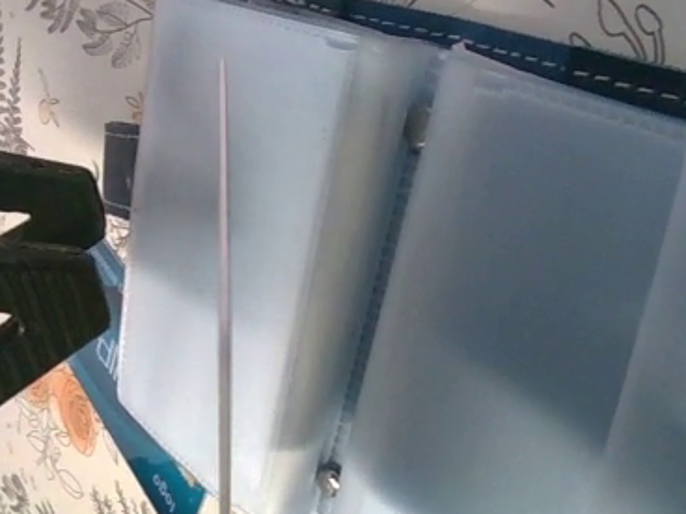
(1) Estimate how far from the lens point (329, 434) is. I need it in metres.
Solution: approximately 0.147 metres
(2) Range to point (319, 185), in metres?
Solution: approximately 0.135 metres
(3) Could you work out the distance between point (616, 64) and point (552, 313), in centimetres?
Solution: approximately 3.3 centimetres
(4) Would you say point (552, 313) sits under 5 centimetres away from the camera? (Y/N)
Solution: N
